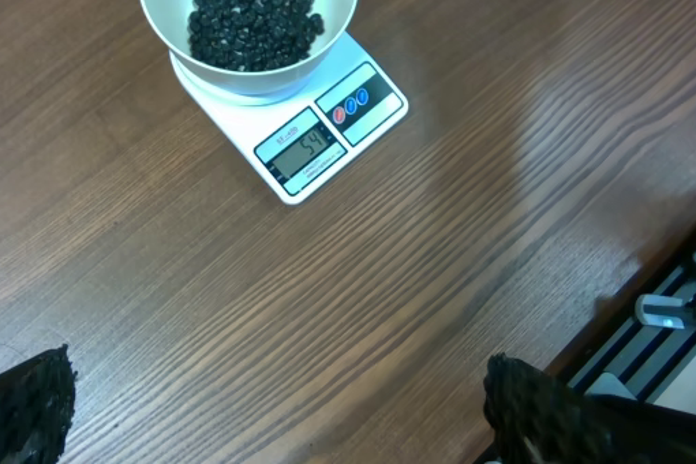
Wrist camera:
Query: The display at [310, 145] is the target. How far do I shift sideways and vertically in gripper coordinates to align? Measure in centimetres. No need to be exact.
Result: To center the display at [310, 145] on the tool axis, the gripper moves 2 centimetres to the right and 4 centimetres down.
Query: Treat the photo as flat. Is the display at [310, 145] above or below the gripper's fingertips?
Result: The display at [310, 145] appears above the gripper's fingertips in the photo.
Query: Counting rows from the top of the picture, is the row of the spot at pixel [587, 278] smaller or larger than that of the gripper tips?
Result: The row number is smaller for the spot at pixel [587, 278].
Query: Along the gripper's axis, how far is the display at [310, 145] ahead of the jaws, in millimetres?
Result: In the pointing direction, the distance still to close between the jaws and the display at [310, 145] is 313 millimetres.
